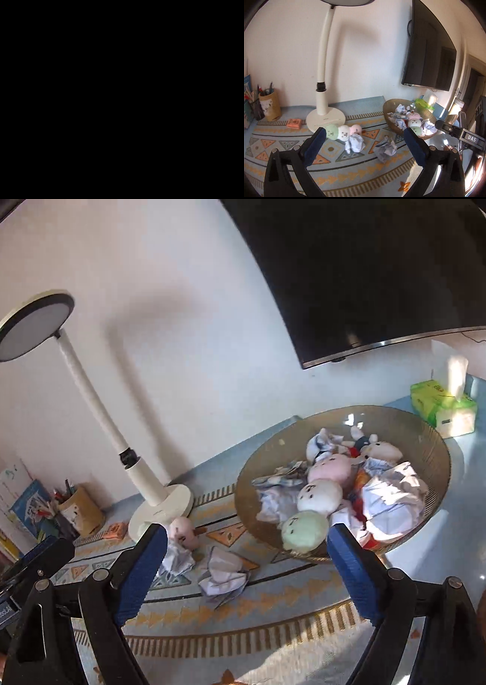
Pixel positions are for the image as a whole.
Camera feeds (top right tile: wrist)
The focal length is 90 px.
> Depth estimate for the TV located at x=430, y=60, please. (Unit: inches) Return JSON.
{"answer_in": 16.9}
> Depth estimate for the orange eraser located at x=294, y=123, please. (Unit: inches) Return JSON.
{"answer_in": 10.3}
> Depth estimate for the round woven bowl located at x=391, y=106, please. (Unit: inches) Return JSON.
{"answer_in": 16.8}
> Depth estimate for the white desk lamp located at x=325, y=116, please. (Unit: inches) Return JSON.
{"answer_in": 13.3}
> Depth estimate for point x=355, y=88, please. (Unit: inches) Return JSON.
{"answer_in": 17.5}
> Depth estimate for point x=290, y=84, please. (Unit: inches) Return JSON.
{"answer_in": 11.9}
